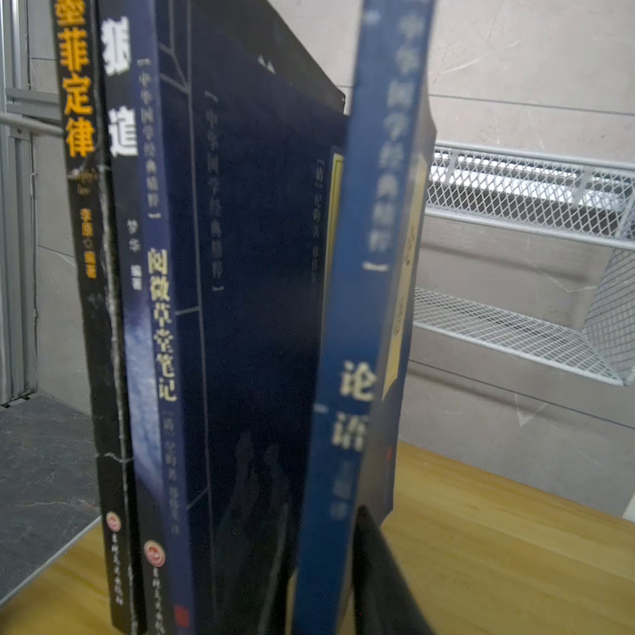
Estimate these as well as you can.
forward reach from fingertips to the navy book at x=225, y=137 - 1.9 inches
the blue book at x=405, y=27 relative offset (hand frame) - right by 0.4 inches, then up by 3.8 inches, then back by 0.3 inches
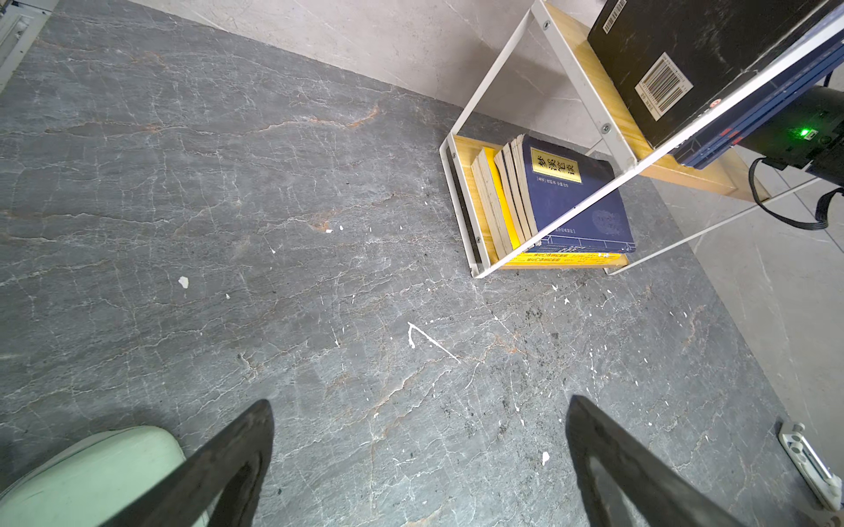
forward reach from fingertips to the yellow cover label at x=552, y=165 - 12.4 inches
